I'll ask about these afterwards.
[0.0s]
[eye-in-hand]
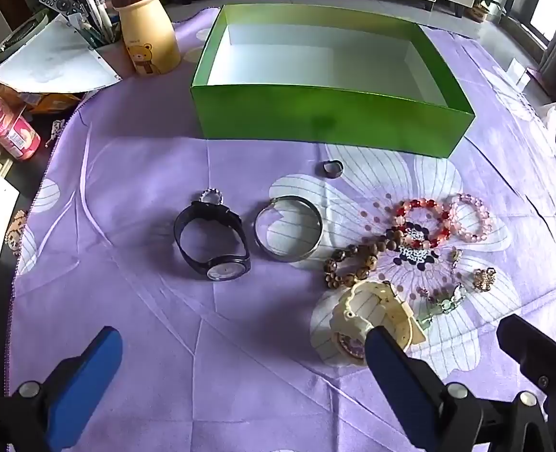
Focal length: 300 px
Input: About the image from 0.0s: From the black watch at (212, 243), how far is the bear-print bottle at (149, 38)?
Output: Approx. 0.290 metres
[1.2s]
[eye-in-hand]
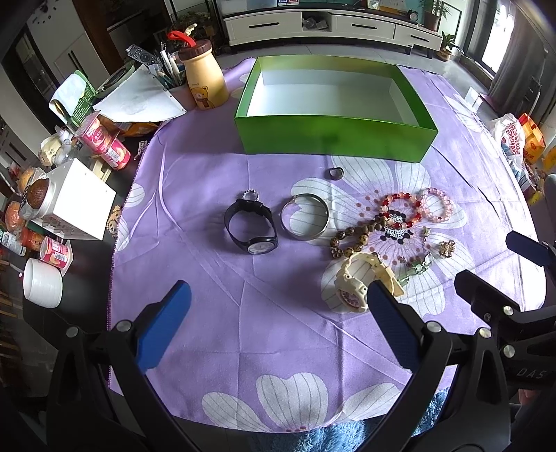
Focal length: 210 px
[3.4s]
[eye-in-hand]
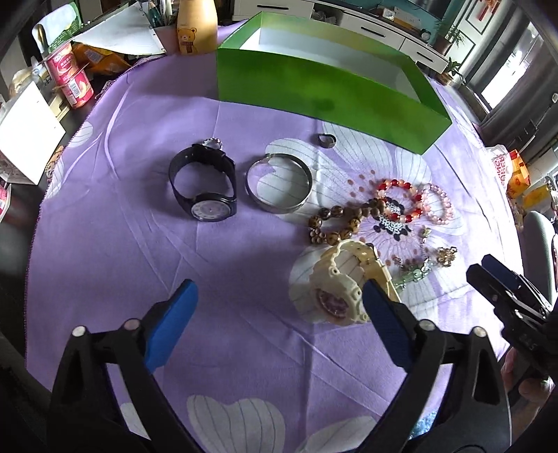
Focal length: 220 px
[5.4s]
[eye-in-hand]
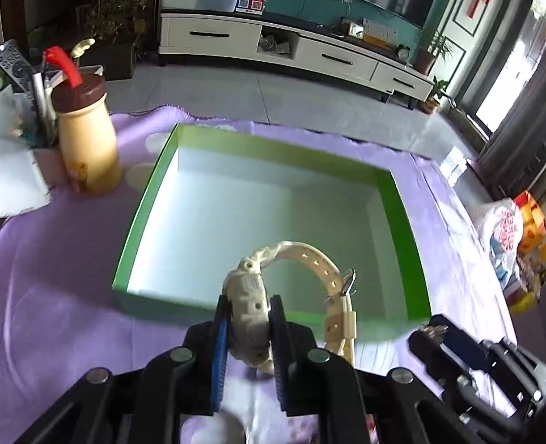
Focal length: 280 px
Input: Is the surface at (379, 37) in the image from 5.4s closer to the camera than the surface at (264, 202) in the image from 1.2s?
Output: No
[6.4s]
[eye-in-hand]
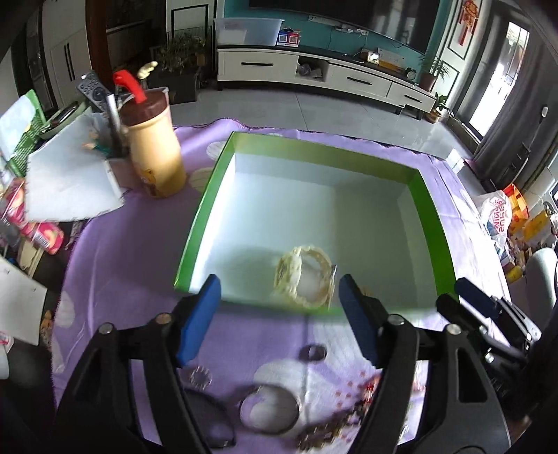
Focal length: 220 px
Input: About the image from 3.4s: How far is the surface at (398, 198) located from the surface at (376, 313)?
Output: Approx. 0.157 metres
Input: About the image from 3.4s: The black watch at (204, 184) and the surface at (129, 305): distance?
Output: Approx. 0.123 metres
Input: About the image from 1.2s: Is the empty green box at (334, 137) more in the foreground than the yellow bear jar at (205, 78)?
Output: Yes
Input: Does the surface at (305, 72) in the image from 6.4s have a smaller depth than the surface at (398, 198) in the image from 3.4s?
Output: No
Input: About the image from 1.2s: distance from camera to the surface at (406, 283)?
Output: Approx. 0.209 metres
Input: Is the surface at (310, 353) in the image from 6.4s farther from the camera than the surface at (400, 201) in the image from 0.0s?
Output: No
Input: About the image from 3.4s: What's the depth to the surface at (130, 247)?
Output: Approx. 0.148 metres
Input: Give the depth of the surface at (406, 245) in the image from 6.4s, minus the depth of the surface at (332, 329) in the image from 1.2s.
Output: 0.071 metres
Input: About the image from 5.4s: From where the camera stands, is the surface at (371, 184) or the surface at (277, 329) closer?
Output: The surface at (277, 329)
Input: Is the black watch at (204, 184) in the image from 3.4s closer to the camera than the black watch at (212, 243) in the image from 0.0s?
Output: Yes
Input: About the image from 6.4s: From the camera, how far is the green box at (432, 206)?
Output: Approx. 0.230 metres
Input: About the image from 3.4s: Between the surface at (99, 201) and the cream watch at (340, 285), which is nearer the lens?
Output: The cream watch at (340, 285)
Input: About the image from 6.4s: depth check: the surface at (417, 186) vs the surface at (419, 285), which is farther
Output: The surface at (417, 186)
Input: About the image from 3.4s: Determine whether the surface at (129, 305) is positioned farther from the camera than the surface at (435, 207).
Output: No
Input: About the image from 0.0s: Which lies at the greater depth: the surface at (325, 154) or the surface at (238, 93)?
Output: The surface at (325, 154)
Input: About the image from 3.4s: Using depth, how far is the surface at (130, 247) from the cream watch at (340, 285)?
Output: Approx. 0.165 metres
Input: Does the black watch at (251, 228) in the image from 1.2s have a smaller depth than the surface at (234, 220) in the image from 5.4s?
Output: Yes
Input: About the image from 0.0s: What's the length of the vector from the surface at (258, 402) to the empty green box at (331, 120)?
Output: Approx. 0.253 metres
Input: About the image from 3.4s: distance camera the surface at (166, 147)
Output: Approx. 0.187 metres
